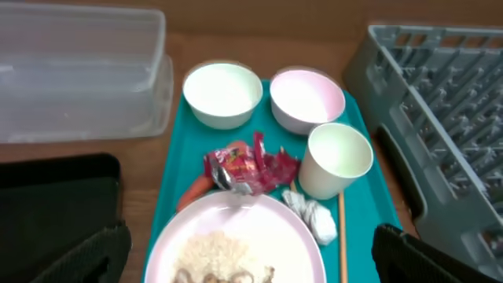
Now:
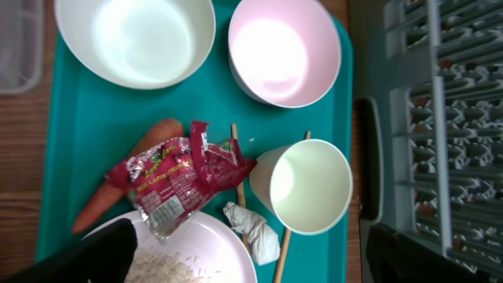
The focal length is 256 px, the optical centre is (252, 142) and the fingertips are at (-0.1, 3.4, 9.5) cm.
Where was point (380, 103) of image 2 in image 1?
[387, 122]
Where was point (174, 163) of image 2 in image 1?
[243, 163]
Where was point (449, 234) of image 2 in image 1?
[480, 181]
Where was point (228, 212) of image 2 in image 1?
[285, 196]
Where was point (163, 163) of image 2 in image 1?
[237, 159]
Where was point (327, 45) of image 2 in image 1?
[332, 91]
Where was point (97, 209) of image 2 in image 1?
[194, 192]
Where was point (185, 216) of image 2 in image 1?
[254, 195]
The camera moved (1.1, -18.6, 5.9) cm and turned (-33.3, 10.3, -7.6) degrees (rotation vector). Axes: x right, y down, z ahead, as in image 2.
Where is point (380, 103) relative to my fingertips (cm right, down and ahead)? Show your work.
Match in image 1: (387, 122)
Lens distortion: small
With the camera's turn undone = (387, 122) rotated by (33.3, -10.3, 7.6) degrees = (367, -26)
Parallax in y = -26 − 103 = -129 px
Pixels from centre = -26 − 142 = -168 px
Depth = (focal length × move down − pixels from centre × move ahead) / parallax = (256 × (-18.6) − (-168) × 5.9) / (-129) = (-4761.6 − (-991.2)) / (-129) = -3770.4 / (-129) = 29.2 cm
Right of the camera ≈ 14.8 cm
Down from the camera ≈ -4.5 cm
From the fingertips = (right, down, depth) − fingertips = (14.8, -4.5, 29.2) − (-0.1, 3.4, 9.5) = (14.9, -7.9, 19.7) cm
If I closed now, would that point be between the fingertips? no
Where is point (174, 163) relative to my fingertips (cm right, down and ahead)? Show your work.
Match in image 1: (243, 163)
Lens distortion: small
With the camera's turn undone = (243, 163) rotated by (33.3, -10.3, 7.6) degrees = (198, -4)
Parallax in y = -4 − 163 = -167 px
Pixels from centre = -4 − 142 = -146 px
Depth = (focal length × move down − pixels from centre × move ahead) / parallax = (256 × (-18.6) − (-146) × 5.9) / (-167) = (-4761.6 − (-861.4)) / (-167) = -3900.2 / (-167) = 23.4 cm
Right of the camera = (x − centre x) × depth / focal length = (174 − 252) × 23.4 / 256 = -7.1 cm
Down from the camera = (y − centre y) × depth / focal length = (163 − 142) × 23.4 / 256 = 1.9 cm
From the fingertips = (right, down, depth) − fingertips = (-7.1, 1.9, 23.4) − (-0.1, 3.4, 9.5) = (-7.0, -1.5, 13.9) cm
If I closed now, would that point be between the fingertips? no
